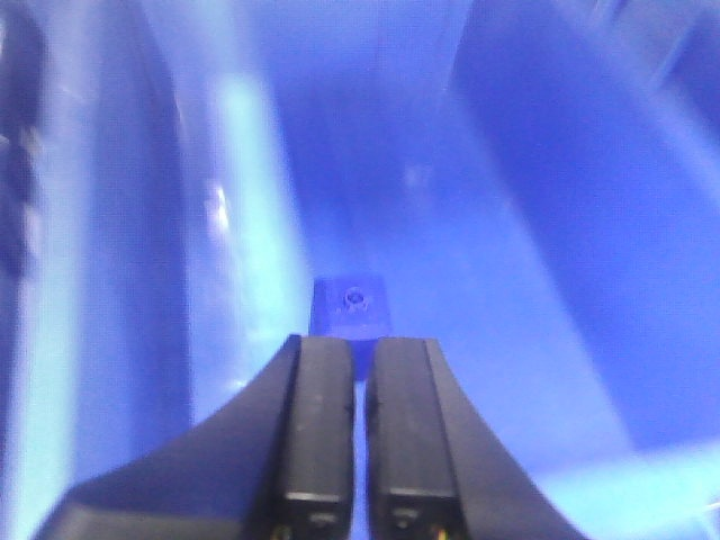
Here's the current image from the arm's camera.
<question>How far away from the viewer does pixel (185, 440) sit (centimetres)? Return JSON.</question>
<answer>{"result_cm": 8}</answer>
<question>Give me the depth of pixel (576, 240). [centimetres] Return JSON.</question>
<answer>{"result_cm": 41}</answer>
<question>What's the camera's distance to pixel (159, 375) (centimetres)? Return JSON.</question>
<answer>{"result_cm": 35}</answer>
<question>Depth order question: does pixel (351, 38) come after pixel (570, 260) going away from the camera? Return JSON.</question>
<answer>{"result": true}</answer>
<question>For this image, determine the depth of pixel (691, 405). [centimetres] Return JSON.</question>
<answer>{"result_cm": 33}</answer>
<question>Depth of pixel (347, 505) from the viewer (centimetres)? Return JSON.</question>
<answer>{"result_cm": 8}</answer>
